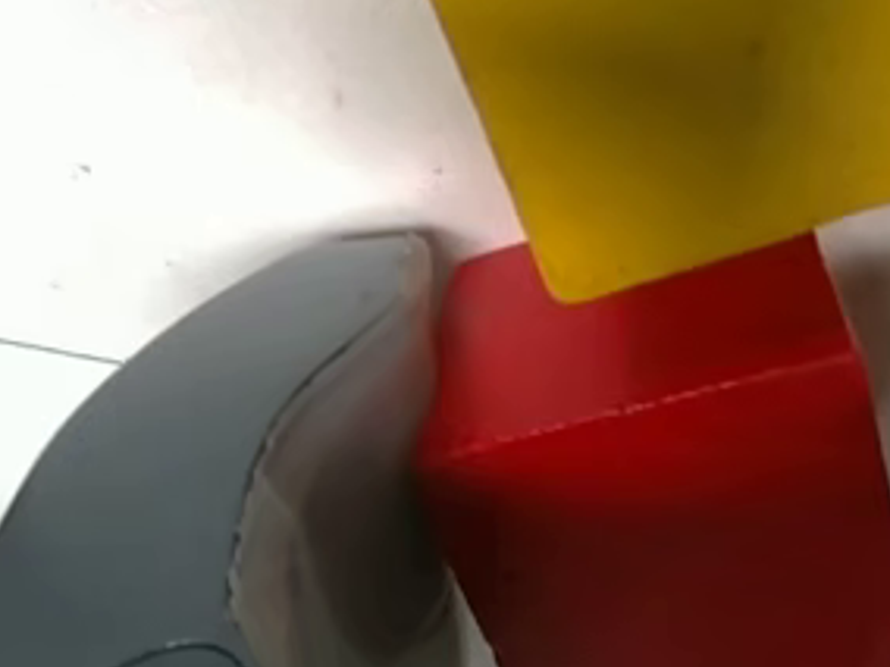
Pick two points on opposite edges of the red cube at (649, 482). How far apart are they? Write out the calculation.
Physical size ≈ 4.0 cm
Opposite edges: (436, 528), (874, 434)
Apparent size = √((874 − 436)² + (528 − 434)²) = 448 px
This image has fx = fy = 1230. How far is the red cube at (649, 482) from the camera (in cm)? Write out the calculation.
Distance from the camera = focal length × physical size / apparent size = 1230 × 4.0 / 448 = 11.0 cm
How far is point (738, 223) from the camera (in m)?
0.093
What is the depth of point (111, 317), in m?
0.152
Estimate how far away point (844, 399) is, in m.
0.104
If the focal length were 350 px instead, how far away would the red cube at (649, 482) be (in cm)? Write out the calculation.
Distance from the camera = focal length × physical size / apparent size = 350 × 4.0 / 448 = 3.1 cm
